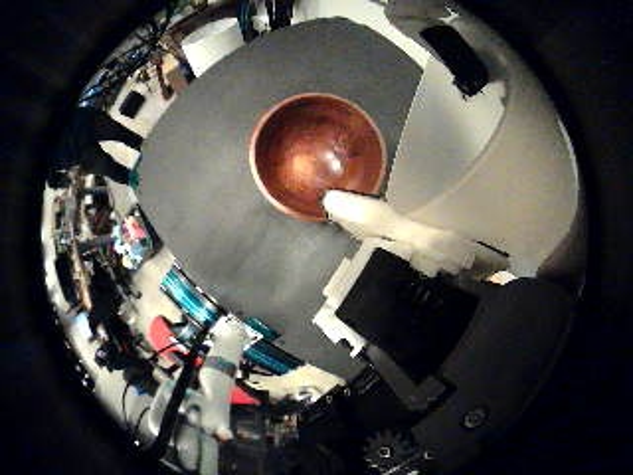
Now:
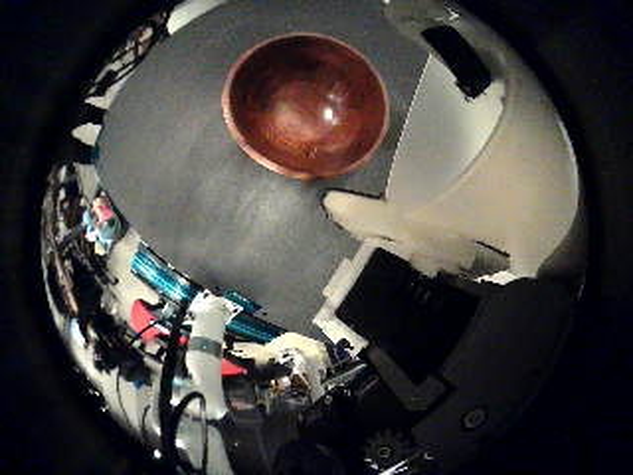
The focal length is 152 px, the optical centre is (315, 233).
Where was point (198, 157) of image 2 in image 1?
[231, 199]
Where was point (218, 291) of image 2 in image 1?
[241, 317]
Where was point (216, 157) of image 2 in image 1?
[246, 200]
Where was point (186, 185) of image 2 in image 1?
[220, 221]
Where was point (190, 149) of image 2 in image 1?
[224, 192]
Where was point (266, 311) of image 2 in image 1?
[284, 340]
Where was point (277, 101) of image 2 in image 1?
[294, 155]
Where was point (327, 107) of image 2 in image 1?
[334, 158]
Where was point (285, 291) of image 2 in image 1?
[303, 321]
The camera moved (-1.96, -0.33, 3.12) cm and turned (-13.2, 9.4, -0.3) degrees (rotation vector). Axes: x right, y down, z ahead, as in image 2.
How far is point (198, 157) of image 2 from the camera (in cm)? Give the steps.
Match in image 1: (231, 199)
Lens distortion: too large to triangulate
Depth by eye ≈ 18.6 cm
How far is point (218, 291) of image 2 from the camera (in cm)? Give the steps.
Match in image 1: (241, 317)
Lens distortion: too large to triangulate
Depth by eye ≈ 27.8 cm
